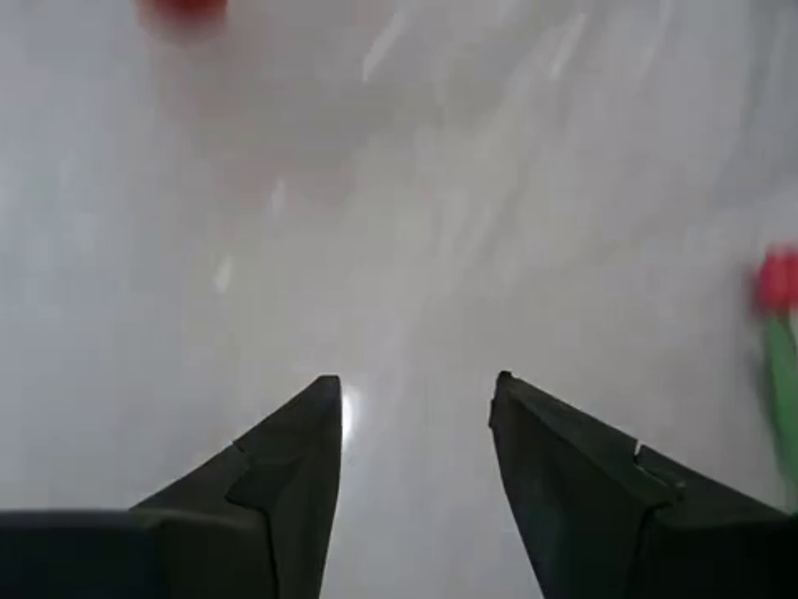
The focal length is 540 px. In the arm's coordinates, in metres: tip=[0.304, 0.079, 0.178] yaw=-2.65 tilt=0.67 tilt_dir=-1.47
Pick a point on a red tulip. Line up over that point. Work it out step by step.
Red tulip: at (787, 272)
Spot straight below the gripper: (289, 430)
Gap right in the image: about 0.363 m
Gap up in the image: about 0.117 m
Image right, in the arm's axes = (cos(yaw), sin(yaw)) = (cos(-2.65), sin(-2.65)) = (-0.882, -0.472)
Image up, in the arm's axes = (-sin(yaw), cos(yaw)) = (0.472, -0.882)
Move = gap right * image right + gap up * image up = 0.363 * (-0.882, -0.472) + 0.117 * (0.472, -0.882) = (-0.265, -0.275) m
Target = tip + move = (0.304, 0.079) + (-0.265, -0.275) = (0.039, -0.196) m
Length of the move = sqrt((-0.265)^2 + (-0.275)^2) = 0.382 m
Lined up before moving (within 0.02 m)? 0.382 >= 0.02, so no
